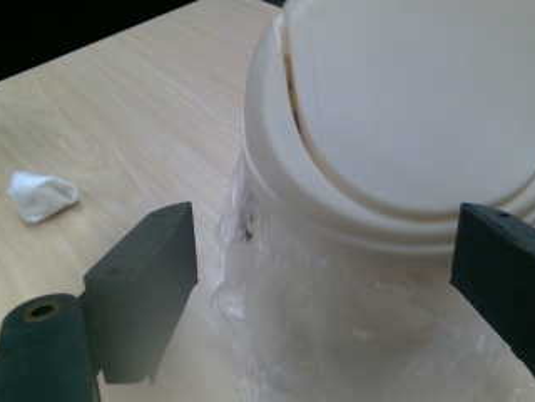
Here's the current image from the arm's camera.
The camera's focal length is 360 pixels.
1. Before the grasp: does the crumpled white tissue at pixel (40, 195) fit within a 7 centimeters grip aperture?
yes
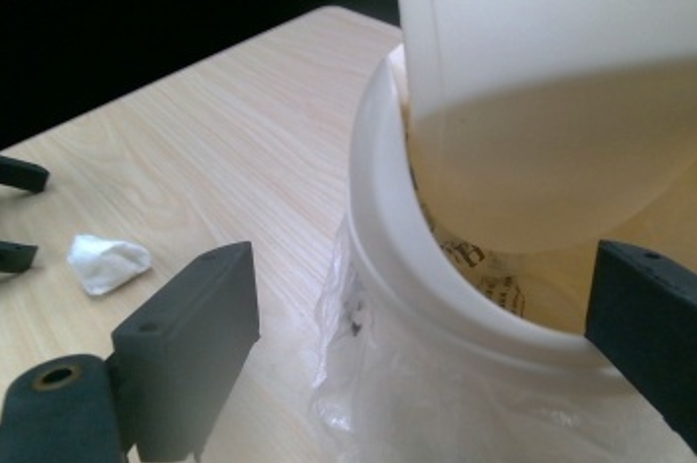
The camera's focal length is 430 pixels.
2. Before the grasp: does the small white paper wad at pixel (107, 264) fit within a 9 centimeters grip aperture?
yes
